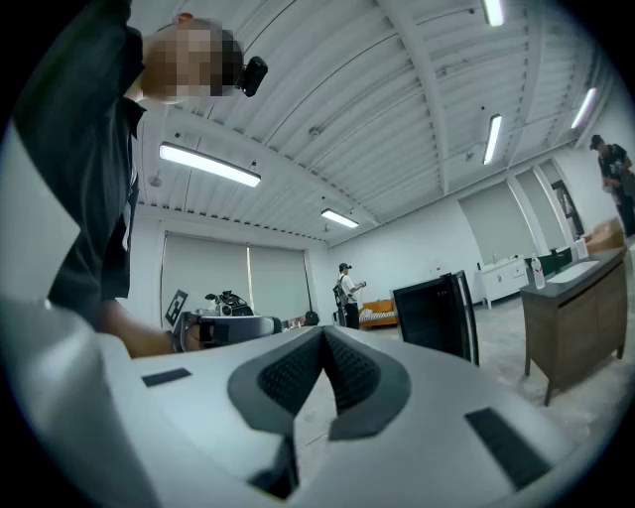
**Which of these two is further from the camera: the fridge at pixel (437, 314), the surface at (458, 263)?**
surface at (458, 263)

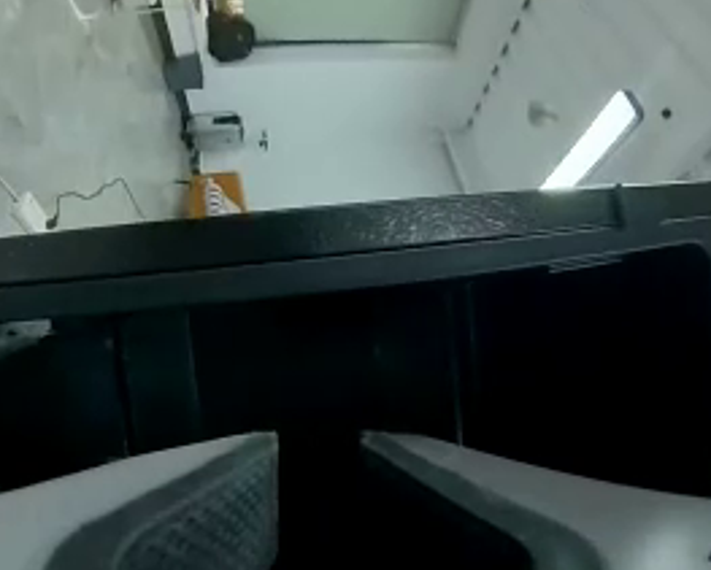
**Which of these two is further from the camera: the surface at (479, 163), the surface at (490, 12)?**
surface at (479, 163)

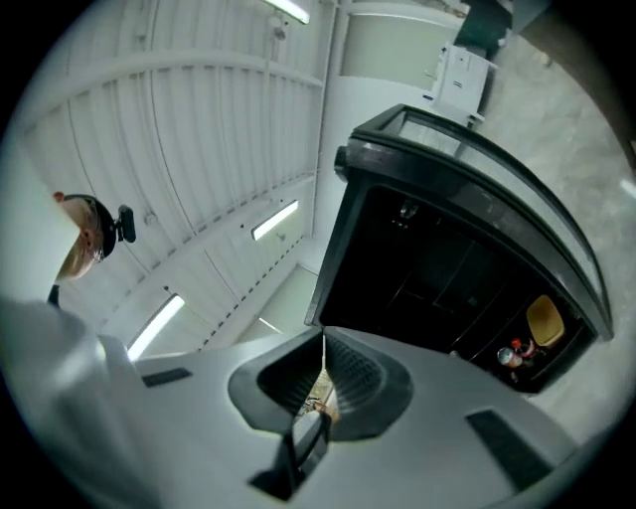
**Which of these two is further from the camera: the surface at (319, 199), the surface at (218, 265)?**
surface at (319, 199)

